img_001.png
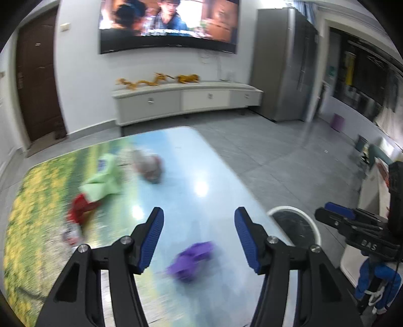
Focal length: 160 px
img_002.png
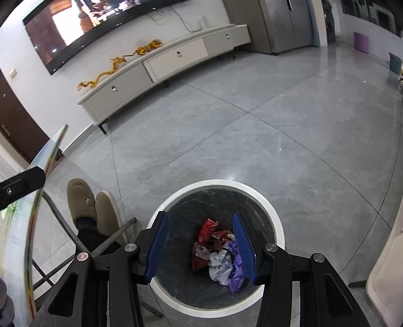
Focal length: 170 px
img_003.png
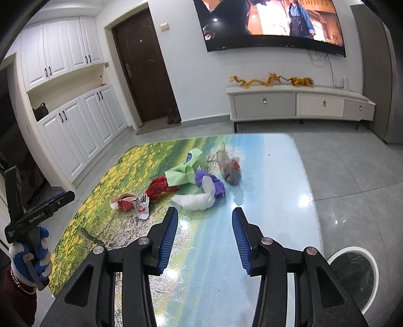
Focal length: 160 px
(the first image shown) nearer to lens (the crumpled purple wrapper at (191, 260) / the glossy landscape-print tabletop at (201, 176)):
crumpled purple wrapper
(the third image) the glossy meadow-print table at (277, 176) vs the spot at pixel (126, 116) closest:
glossy meadow-print table at (277, 176)
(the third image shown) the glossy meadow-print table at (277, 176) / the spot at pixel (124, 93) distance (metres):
2.593
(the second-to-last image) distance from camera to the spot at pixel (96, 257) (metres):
0.067
